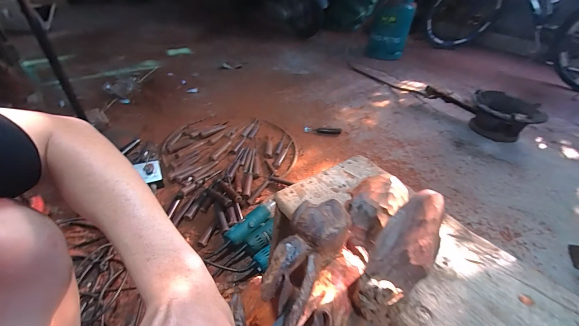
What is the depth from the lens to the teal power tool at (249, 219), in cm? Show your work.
Edge pixels: (228, 240), (275, 202)
Real size parallel to the image plane ≈ 17.0 cm
Size in pixels = √((275 − 228)² + (240 − 202)²) = 60 px
Focal length ≈ 270 px
Distance = focal length × real size ÷ size in pixels = 270 × 17.0 ÷ 60 = 76.5 cm
